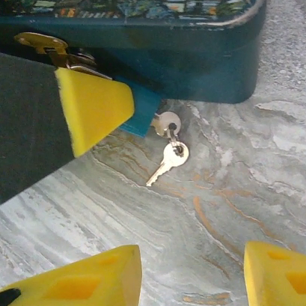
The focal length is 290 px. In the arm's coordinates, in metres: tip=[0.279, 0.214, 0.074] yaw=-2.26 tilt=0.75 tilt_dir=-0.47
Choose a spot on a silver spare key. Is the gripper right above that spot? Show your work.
Silver spare key: pixel (167, 163)
Spot straight below the gripper: (215, 246)
Gap right in the picture ≈ -0.026 m
Gap up in the picture ≈ 0.044 m
Picture right, in the arm's axes = (cos(yaw), sin(yaw)) = (cos(-2.26), sin(-2.26)) = (-0.636, -0.772)
Picture up, in the arm's axes = (-sin(yaw), cos(yaw)) = (0.772, -0.636)
Move = gap right × picture right + gap up × picture up = -0.026 × (-0.636, -0.772) + 0.044 × (0.772, -0.636) = (0.051, -0.008) m
Goal = tip + move = (0.279, 0.214) + (0.051, -0.008) = (0.330, 0.206) m
Distance to move = √(0.051² + (-0.008)²) = 0.052 m
Lined up (within 0.02 m)? 0.052 ≥ 0.02, so no
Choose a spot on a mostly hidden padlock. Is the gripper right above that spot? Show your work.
Mostly hidden padlock: pixel (82, 61)
Spot straight below the gripper: (215, 246)
Gap right in the picture ≈ -0.044 m
Gap up in the picture ≈ 0.074 m
Picture right, in the arm's axes = (cos(yaw), sin(yaw)) = (cos(-2.26), sin(-2.26)) = (-0.636, -0.772)
Picture up, in the arm's axes = (-sin(yaw), cos(yaw)) = (0.772, -0.636)
Move = gap right × picture right + gap up × picture up = -0.044 × (-0.636, -0.772) + 0.074 × (0.772, -0.636) = (0.085, -0.013) m
Goal = tip + move = (0.279, 0.214) + (0.085, -0.013) = (0.364, 0.201) m
Distance to move = √(0.085² + (-0.013)²) = 0.086 m
Lined up (within 0.02 m)? 0.086 ≥ 0.02, so no
